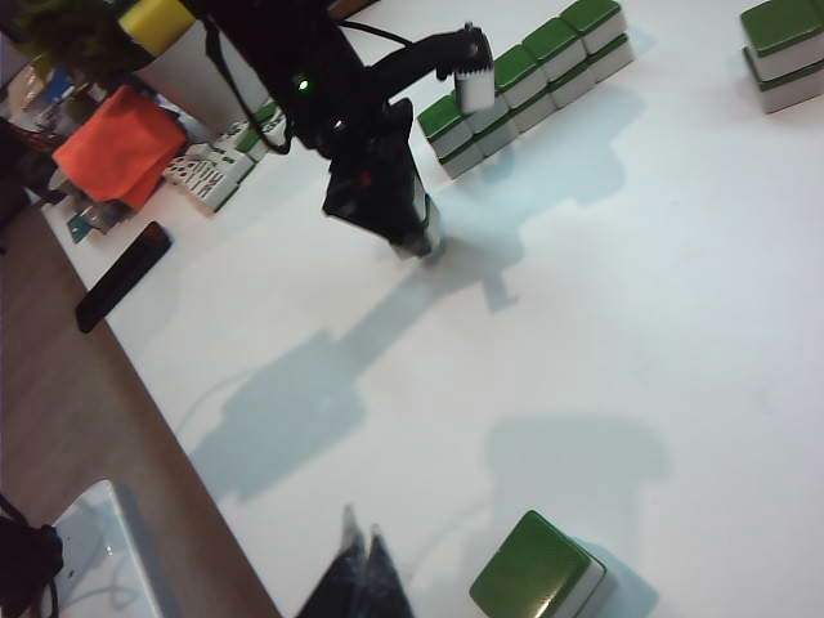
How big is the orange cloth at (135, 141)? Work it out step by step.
True span ≈ 15.9 cm
Edge pixels: (85, 191), (164, 113)
Span in pixels = √((164 - 85)² + (191 - 113)²) = 111 px
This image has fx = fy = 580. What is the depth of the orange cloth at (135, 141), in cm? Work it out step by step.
Distance from the camera = focal length × true span / span in pixels = 580 × 15.9 / 111 = 83.1 cm
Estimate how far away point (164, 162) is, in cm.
87.5
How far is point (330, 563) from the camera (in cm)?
34.2
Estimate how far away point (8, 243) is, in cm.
391.1
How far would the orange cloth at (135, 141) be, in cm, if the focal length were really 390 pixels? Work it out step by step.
Distance from the camera = focal length × true span / span in pixels = 390 × 15.9 / 111 = 55.9 cm
